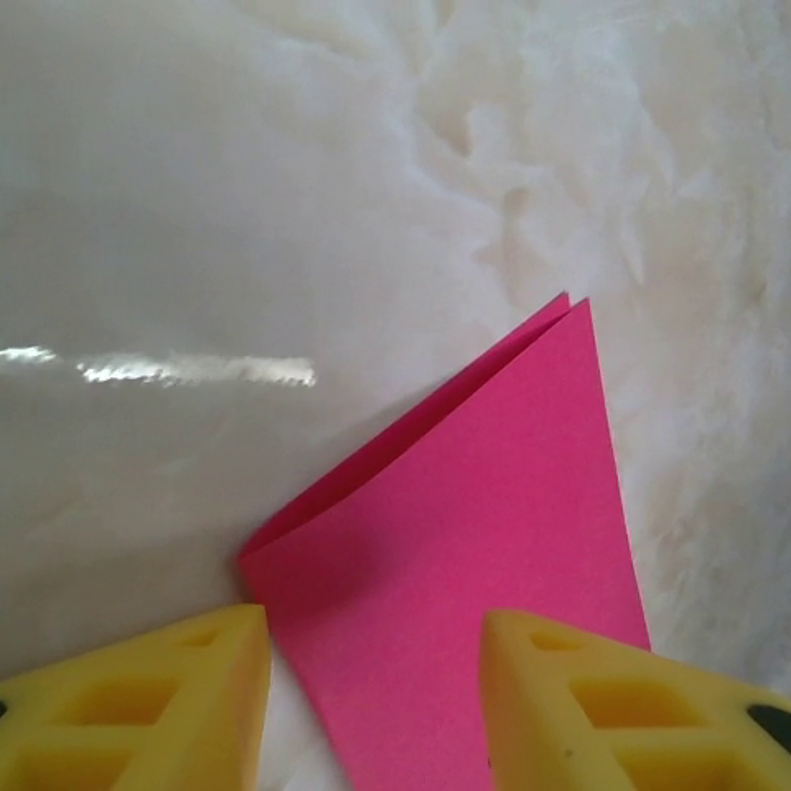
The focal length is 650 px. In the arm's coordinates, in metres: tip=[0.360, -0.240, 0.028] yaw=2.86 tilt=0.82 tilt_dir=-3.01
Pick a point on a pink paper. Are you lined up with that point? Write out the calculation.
Pink paper: at (482, 506)
Where the gripper would land if lowered straight down: (318, 607)
Error right in the image: about 0.039 m
Error up in the image: about 0.008 m
Image right, in the arm's axes = (cos(yaw), sin(yaw)) = (cos(2.86), sin(2.86)) = (-0.961, 0.278)
Image up, in the arm's axes = (-sin(yaw), cos(yaw)) = (-0.278, -0.961)
Move = error right * image right + error up * image up = 0.039 * (-0.961, 0.278) + 0.008 * (-0.278, -0.961) = (-0.040, 0.003) m
New position = tip + move = (0.360, -0.240) + (-0.040, 0.003) = (0.320, -0.237) m
Distance to move = sqrt((-0.040)^2 + 0.003^2) = 0.040 m
Lined up (within 0.02 m)? 0.040 >= 0.02, so no
